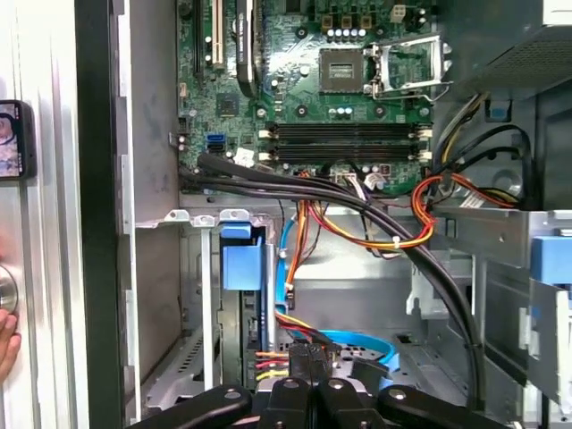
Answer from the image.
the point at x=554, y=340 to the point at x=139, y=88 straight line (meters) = 0.305
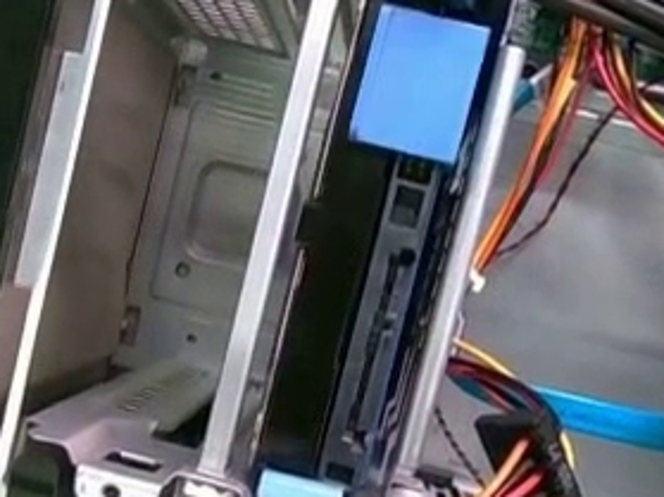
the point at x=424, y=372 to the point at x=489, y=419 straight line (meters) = 0.016
